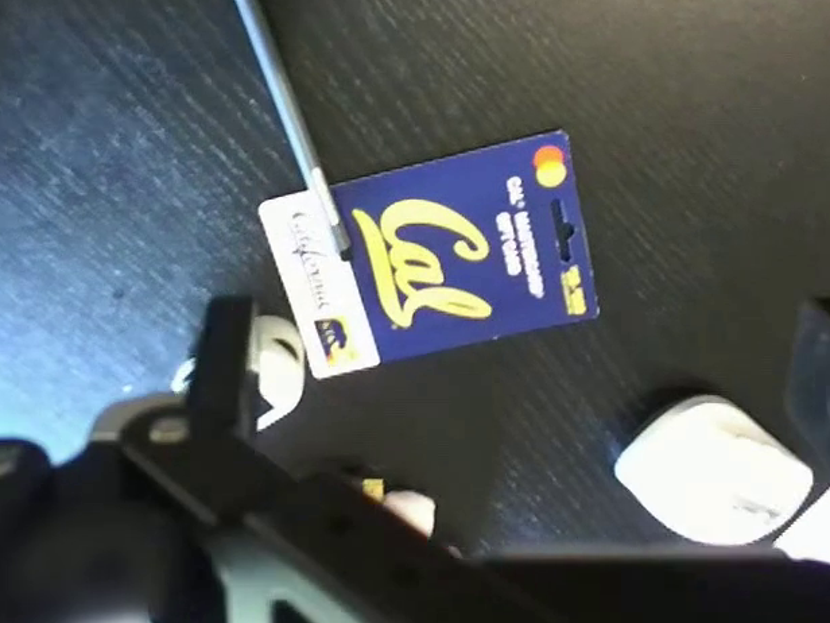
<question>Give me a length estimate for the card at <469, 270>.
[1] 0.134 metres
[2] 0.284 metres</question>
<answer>[1]</answer>
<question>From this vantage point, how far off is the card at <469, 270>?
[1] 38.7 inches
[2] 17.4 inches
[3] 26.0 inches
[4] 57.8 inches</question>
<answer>[2]</answer>
